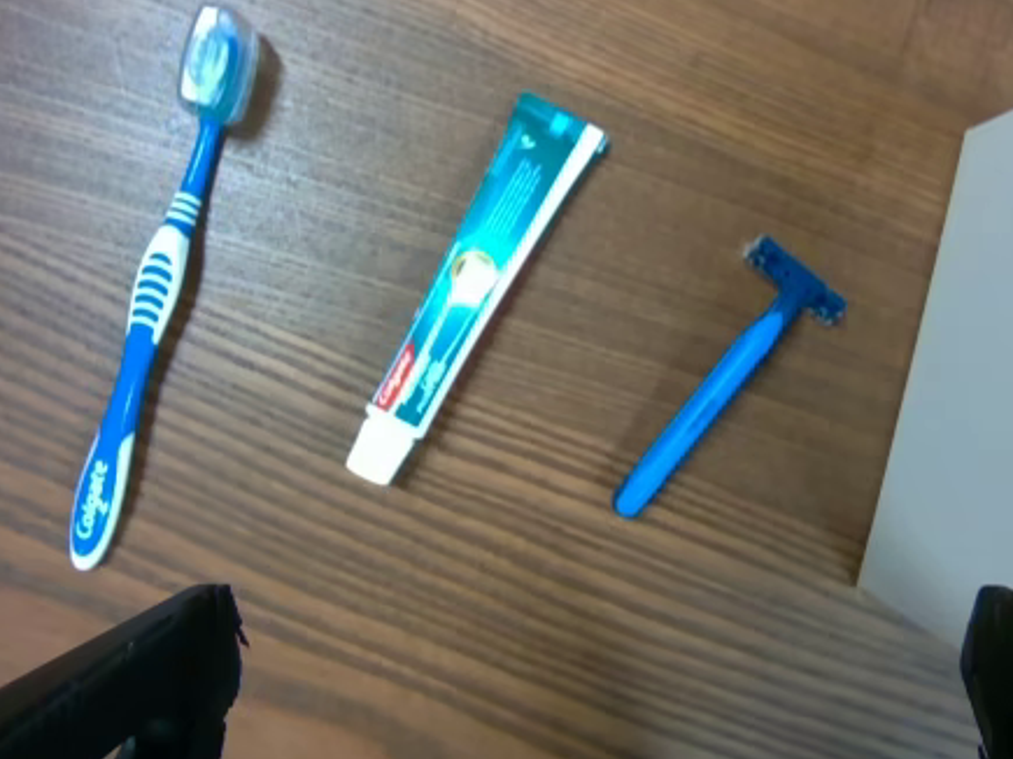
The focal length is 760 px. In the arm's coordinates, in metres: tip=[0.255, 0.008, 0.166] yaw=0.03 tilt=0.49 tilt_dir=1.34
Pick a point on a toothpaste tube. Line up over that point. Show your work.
Toothpaste tube: pixel (550, 145)
Going straight down, the gripper lands at: (536, 457)
Gap right in the picture ~ 0.003 m
Gap up in the picture ~ 0.110 m
Picture right, in the arm's axes = (cos(yaw), sin(yaw)) = (cos(0.03), sin(0.03)) = (1.000, 0.030)
Picture up, in the arm's axes = (-sin(yaw), cos(yaw)) = (-0.030, 1.000)
Move = gap right * picture right + gap up * picture up = 0.003 * (1.000, 0.030) + 0.110 * (-0.030, 1.000) = (0.000, 0.110) m
Goal = tip + move = (0.255, 0.008) + (0.000, 0.110) = (0.255, 0.118) m
Length of the move = sqrt(0.000**2 + 0.110**2) = 0.110 m
Lined up before moving (within 0.02 m)? 0.110 >= 0.02, so no
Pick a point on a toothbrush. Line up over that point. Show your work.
Toothbrush: pixel (220, 59)
Going straight down, the gripper lands at: (536, 457)
Gap right in the picture ~ -0.101 m
Gap up in the picture ~ 0.128 m
Picture right, in the arm's axes = (cos(yaw), sin(yaw)) = (cos(0.03), sin(0.03)) = (1.000, 0.030)
Picture up, in the arm's axes = (-sin(yaw), cos(yaw)) = (-0.030, 1.000)
Move = gap right * picture right + gap up * picture up = -0.101 * (1.000, 0.030) + 0.128 * (-0.030, 1.000) = (-0.105, 0.125) m
Goal = tip + move = (0.255, 0.008) + (-0.105, 0.125) = (0.150, 0.133) m
Length of the move = sqrt((-0.105)**2 + 0.125**2) = 0.163 m
Lined up before moving (within 0.02 m)? 0.163 >= 0.02, so no
